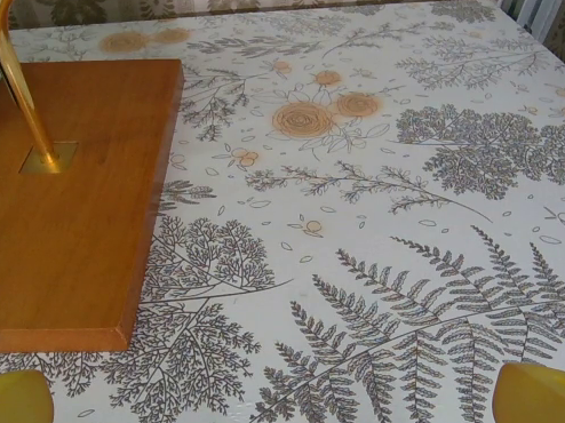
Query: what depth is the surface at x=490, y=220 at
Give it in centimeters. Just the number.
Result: 23.7
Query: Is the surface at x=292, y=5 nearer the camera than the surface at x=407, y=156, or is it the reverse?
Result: surface at x=407, y=156
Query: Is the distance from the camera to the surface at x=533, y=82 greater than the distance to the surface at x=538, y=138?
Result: Yes.
